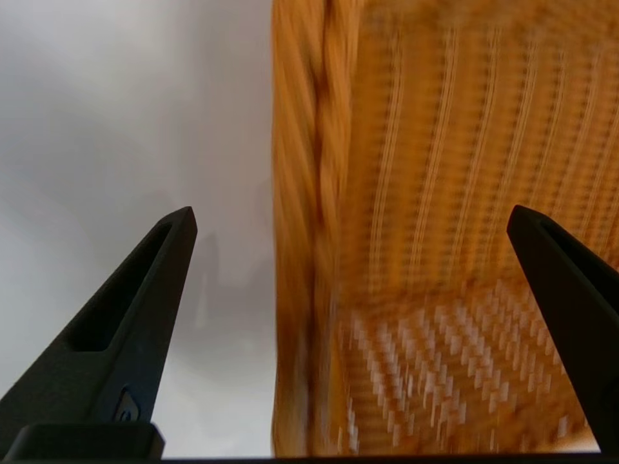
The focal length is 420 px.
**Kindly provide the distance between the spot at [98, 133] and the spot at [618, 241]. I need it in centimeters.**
29.0 centimeters

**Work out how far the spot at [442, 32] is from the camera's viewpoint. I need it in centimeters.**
16.4 centimeters

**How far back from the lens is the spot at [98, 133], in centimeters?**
13.5 centimeters

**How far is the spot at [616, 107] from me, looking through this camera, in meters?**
0.215 meters

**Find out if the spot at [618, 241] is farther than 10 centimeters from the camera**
Yep

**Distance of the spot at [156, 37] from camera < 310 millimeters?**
Yep

